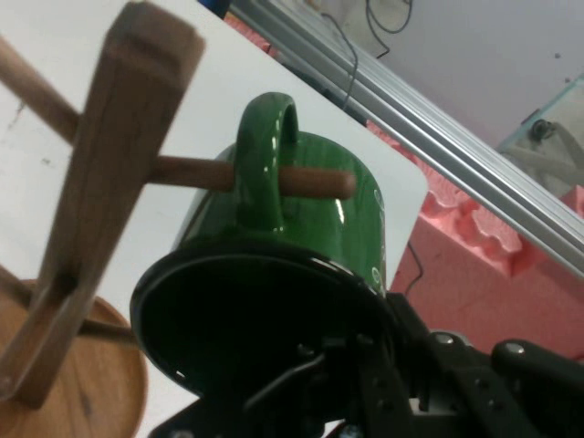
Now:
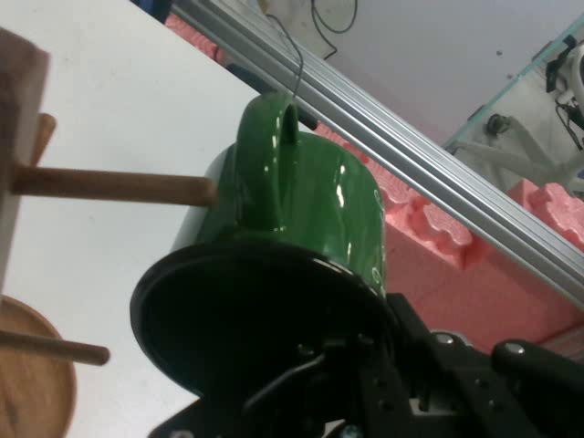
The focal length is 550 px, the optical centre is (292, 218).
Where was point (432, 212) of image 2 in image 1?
[480, 217]
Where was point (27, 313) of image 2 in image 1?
[101, 305]
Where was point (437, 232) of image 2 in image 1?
[486, 238]
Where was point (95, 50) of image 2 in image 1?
hidden
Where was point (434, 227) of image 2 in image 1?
[483, 233]
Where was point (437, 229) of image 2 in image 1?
[486, 235]
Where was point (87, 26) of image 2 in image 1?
hidden
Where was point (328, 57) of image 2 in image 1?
[381, 56]
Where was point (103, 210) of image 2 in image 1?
[170, 205]
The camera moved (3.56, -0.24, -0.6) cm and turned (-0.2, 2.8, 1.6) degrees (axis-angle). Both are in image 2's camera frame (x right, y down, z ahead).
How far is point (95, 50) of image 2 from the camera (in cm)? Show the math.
Match in image 1: hidden, so can't triangulate
Depth by eye ~ 60.9 cm
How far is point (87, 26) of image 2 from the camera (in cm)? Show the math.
Match in image 1: hidden, so can't triangulate
Depth by eye ~ 62.3 cm
